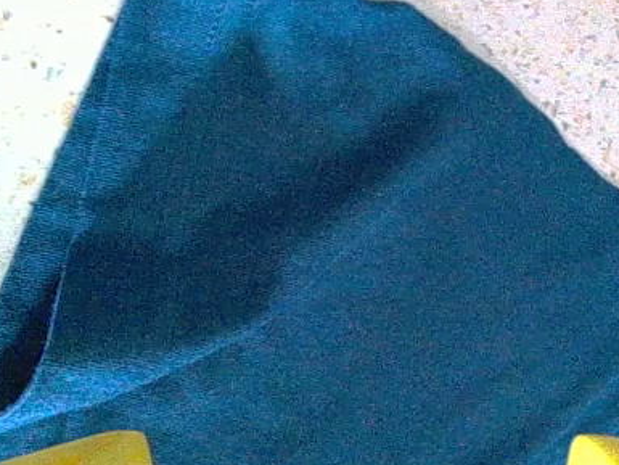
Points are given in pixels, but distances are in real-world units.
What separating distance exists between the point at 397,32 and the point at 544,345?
145 millimetres

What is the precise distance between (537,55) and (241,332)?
5.62 inches

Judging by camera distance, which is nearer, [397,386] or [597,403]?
[397,386]

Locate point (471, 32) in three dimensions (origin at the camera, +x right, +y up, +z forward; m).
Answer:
(0.052, 0.063, 0.196)

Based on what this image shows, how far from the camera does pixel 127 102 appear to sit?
144 millimetres

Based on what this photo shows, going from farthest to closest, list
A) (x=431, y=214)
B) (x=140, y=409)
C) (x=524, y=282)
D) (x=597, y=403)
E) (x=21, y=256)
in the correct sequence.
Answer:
(x=597, y=403), (x=524, y=282), (x=431, y=214), (x=140, y=409), (x=21, y=256)

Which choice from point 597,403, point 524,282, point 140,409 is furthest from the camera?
point 597,403

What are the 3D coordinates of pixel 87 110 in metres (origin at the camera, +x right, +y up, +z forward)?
(-0.049, 0.027, 0.142)

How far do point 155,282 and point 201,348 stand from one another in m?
0.019

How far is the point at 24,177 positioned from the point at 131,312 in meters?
0.037

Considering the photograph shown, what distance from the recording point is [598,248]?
25.1cm

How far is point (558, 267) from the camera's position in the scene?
240 mm

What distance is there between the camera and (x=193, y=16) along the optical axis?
145 millimetres

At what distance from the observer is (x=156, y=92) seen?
146mm

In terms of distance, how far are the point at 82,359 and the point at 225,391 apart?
0.171 ft

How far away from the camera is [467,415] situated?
9.07 inches

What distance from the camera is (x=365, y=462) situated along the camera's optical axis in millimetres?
209

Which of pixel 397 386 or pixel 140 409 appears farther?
pixel 397 386

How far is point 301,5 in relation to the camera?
0.148 metres

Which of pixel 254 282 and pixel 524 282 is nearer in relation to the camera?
pixel 254 282

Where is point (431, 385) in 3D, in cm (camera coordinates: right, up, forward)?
(4.3, -5.4, 21.7)

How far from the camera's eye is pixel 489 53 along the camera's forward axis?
0.661ft

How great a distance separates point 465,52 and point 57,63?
0.358 ft
